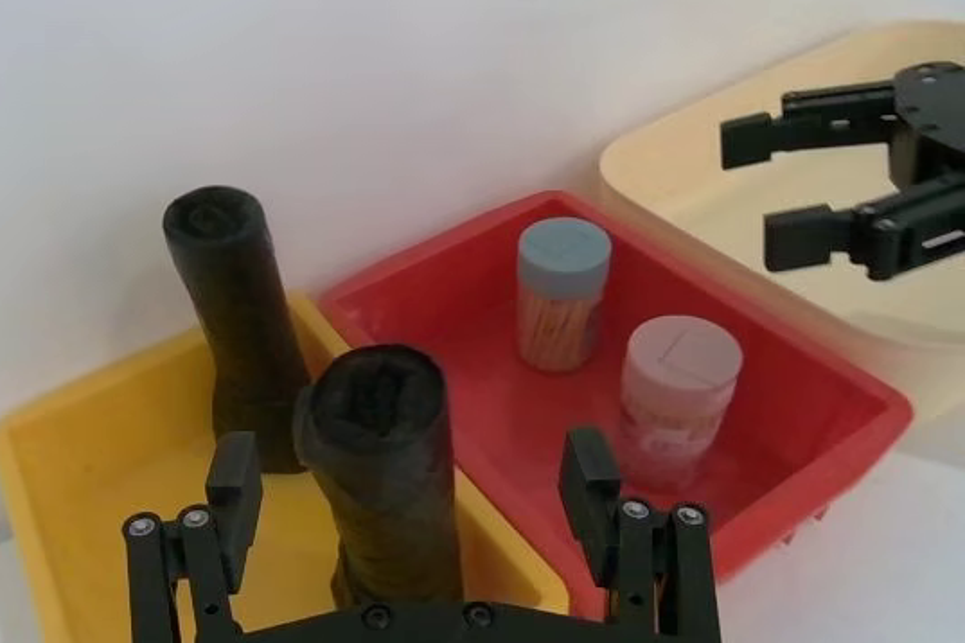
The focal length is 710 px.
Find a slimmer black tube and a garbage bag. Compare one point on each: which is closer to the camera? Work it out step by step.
Slimmer black tube: at (232, 315), depth ~ 31.6 cm
Garbage bag: at (387, 514), depth ~ 21.9 cm
Compare the depths: 21.9 < 31.6
Answer: garbage bag
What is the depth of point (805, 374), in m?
0.335
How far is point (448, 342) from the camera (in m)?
0.465
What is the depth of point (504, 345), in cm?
45.9
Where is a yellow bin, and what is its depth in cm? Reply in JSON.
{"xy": [69, 496], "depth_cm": 37.9}
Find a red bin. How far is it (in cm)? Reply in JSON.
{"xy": [795, 396], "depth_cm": 34.5}
